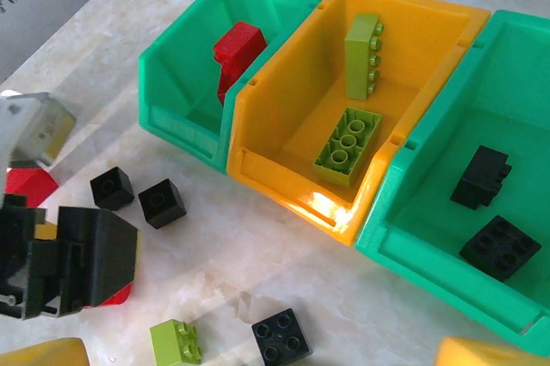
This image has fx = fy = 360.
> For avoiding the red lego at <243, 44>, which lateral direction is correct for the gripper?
right
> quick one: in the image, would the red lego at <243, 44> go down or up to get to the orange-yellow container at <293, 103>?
down
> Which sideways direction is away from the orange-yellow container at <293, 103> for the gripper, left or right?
left
